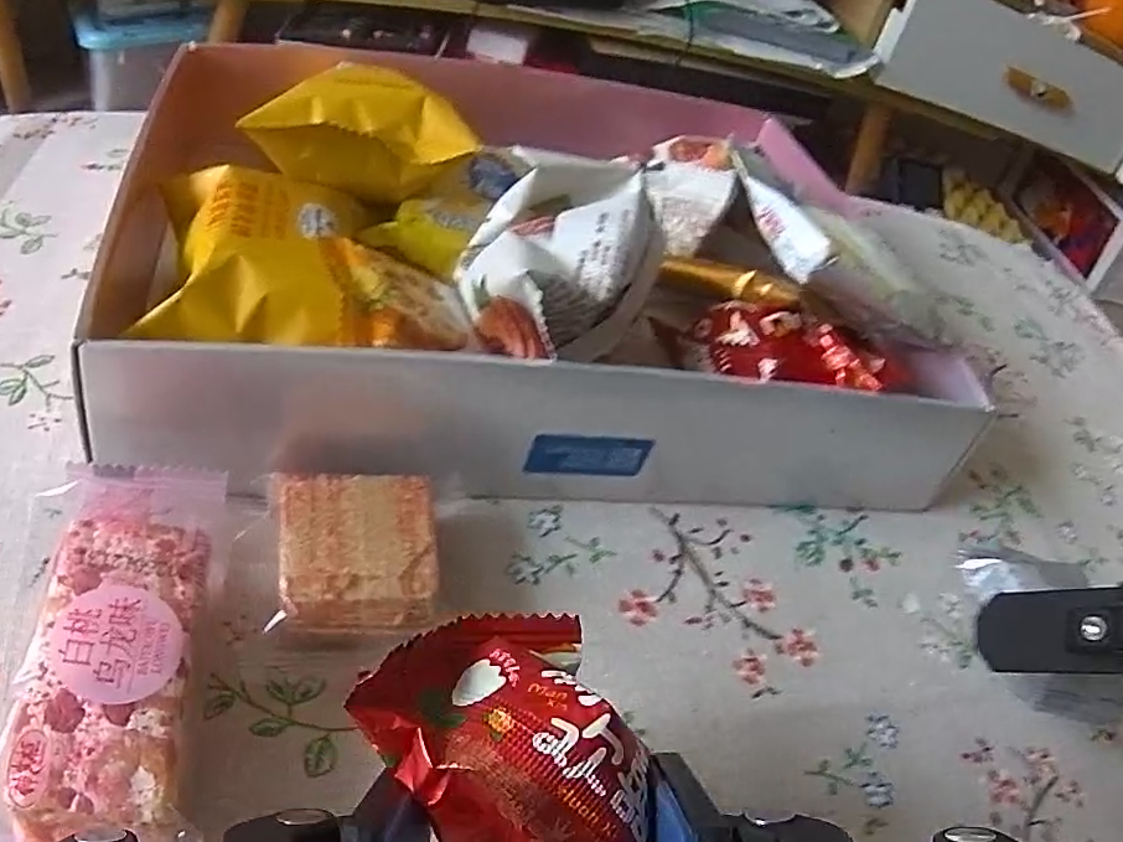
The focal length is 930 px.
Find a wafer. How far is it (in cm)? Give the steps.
Pixel: (357, 553)
Edges: (277, 558), (438, 554)
Size in pixels = √((438 - 277)² + (558 - 554)²) = 161 px
Real size ≈ 3.6 cm
Distance from the camera = focal length · real size / size in pixels = 930 · 3.6 / 161 = 20.8 cm
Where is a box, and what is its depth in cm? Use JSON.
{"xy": [518, 442], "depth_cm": 22.7}
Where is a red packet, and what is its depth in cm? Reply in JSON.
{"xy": [531, 789], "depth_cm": 12.8}
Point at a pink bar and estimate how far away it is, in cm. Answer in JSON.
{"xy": [109, 677], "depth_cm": 16.1}
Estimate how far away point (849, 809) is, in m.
0.21
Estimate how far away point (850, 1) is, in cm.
97.9
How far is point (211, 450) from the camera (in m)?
0.21
